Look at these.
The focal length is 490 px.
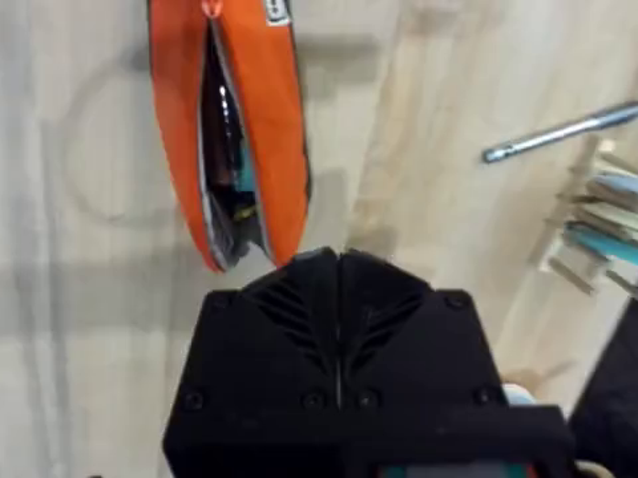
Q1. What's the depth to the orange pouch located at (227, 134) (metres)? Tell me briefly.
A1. That's 0.319 m.

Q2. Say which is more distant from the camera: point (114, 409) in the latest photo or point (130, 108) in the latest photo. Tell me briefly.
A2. I think point (114, 409) in the latest photo.

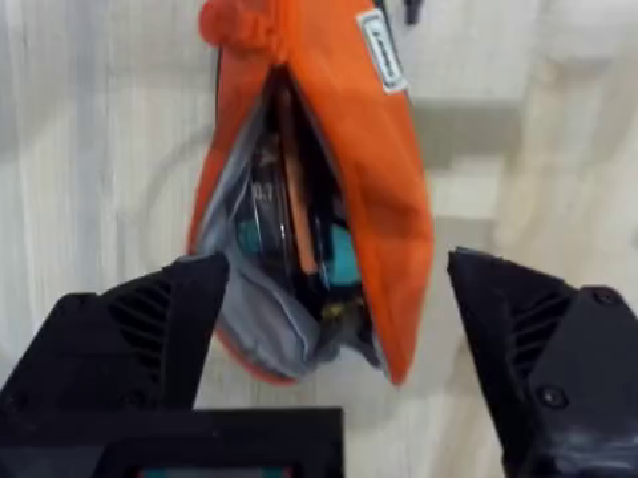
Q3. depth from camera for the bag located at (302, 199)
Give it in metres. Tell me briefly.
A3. The camera is 0.262 m from the bag located at (302, 199).

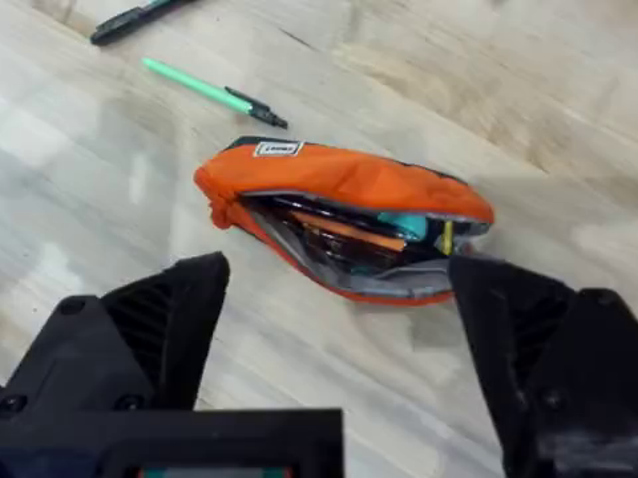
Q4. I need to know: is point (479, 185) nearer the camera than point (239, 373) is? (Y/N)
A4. Y.

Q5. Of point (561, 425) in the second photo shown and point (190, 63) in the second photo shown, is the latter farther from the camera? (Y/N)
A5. Y.

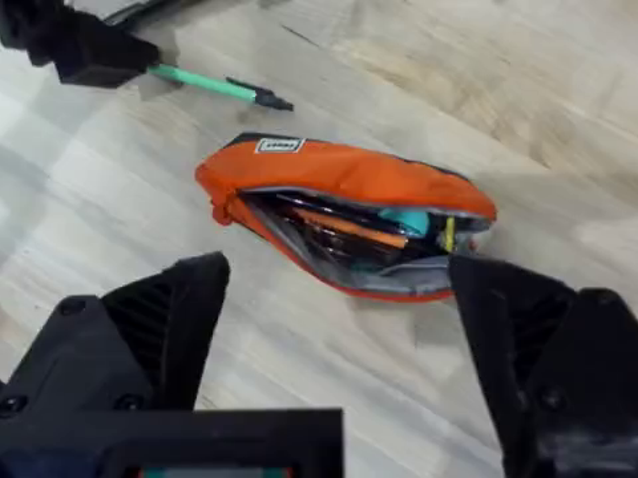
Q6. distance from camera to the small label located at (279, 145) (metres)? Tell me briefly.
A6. Looks like 0.377 m.

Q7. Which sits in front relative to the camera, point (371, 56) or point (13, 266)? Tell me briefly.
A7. Going with point (371, 56).

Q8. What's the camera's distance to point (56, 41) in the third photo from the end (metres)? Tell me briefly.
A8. I'd say 0.265 m.

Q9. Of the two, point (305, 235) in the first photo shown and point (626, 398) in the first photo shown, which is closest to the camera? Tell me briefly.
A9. I'd say point (305, 235) in the first photo shown.

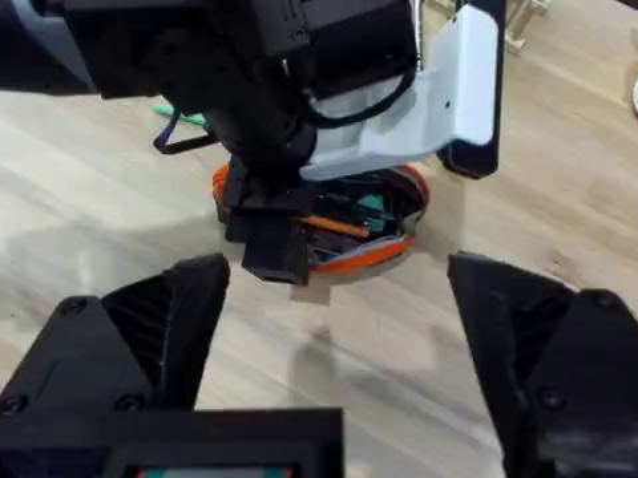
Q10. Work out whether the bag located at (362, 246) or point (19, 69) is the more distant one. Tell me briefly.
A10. My answer is the bag located at (362, 246).

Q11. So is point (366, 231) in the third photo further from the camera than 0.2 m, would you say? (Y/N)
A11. Y.

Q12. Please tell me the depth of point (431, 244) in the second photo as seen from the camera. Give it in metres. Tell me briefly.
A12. About 0.233 m from the camera.

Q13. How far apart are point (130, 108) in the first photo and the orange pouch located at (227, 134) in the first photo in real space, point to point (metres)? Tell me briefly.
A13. Best guess: 0.073 m.

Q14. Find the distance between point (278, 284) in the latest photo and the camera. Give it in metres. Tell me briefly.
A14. Estimated at 0.519 m.

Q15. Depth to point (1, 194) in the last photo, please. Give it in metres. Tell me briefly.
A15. 0.542 m from the camera.

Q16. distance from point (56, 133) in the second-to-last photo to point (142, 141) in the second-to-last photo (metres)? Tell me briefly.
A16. approx 0.093 m

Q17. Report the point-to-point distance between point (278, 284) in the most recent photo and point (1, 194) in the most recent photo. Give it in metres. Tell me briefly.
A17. It comes to 0.319 m.

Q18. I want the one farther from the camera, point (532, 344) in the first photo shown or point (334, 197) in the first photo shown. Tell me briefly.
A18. Point (532, 344) in the first photo shown is the more distant one.

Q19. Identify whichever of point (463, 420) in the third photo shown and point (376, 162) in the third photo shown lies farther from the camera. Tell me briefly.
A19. The farther one is point (463, 420) in the third photo shown.

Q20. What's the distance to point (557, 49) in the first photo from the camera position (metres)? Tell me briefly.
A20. Depth: 0.366 m.

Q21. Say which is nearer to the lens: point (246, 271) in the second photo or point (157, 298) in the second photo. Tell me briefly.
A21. That would be point (157, 298) in the second photo.

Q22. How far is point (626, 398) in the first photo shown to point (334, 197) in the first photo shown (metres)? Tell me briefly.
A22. Estimated: 2.101 m.

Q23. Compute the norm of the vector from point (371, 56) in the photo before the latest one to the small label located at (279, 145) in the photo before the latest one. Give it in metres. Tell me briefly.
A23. That's roughly 0.112 m.

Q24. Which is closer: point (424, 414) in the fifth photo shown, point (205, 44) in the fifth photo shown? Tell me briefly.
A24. Point (205, 44) in the fifth photo shown is nearer the lens.

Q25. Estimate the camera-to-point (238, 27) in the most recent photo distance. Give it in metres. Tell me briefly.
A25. Maybe 0.210 m.

